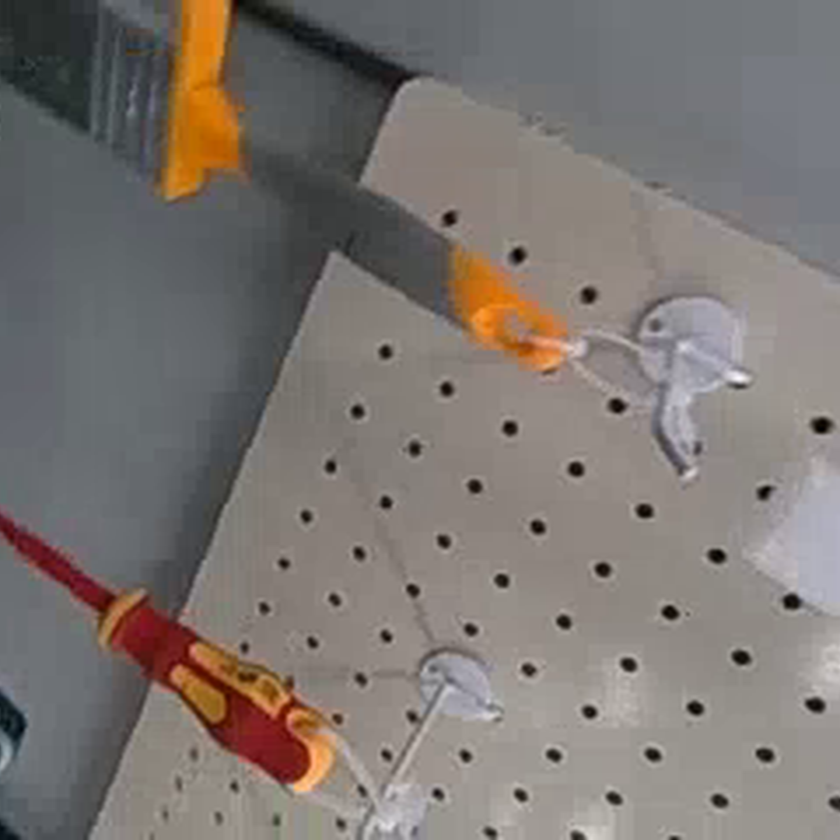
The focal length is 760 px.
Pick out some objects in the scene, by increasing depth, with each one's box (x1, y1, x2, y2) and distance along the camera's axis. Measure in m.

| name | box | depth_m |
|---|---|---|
| orange gray brush | [0, 0, 567, 371] | 0.233 |
| white plastic hook | [532, 298, 752, 480] | 0.249 |
| white plastic hook | [308, 651, 504, 840] | 0.328 |

